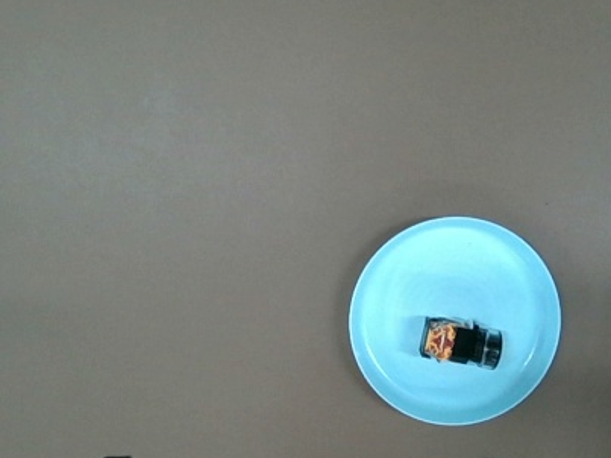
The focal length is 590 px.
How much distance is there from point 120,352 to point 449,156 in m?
0.348

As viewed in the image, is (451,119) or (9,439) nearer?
(451,119)

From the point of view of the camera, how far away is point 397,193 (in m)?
0.524

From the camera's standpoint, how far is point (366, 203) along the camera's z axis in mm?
526

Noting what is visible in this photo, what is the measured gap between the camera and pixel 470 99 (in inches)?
20.35

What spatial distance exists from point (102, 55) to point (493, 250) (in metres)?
0.387

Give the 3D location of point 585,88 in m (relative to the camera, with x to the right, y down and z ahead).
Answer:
(0.247, -0.123, 0.509)

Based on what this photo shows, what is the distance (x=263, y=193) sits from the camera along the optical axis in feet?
1.747

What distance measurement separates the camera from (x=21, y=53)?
1.793ft

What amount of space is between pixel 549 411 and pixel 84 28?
1.779 ft

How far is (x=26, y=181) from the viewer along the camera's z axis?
1.799ft

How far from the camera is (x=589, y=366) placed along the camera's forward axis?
20.18 inches

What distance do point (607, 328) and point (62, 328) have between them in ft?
1.633

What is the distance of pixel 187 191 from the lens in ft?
1.763

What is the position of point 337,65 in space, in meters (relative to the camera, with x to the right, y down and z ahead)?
(0.029, -0.142, 0.525)

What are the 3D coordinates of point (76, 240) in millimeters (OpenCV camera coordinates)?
(-206, 11, 546)

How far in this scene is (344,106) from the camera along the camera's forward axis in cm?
52.6

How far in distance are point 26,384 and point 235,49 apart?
0.362m

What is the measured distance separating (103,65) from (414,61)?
0.274 meters
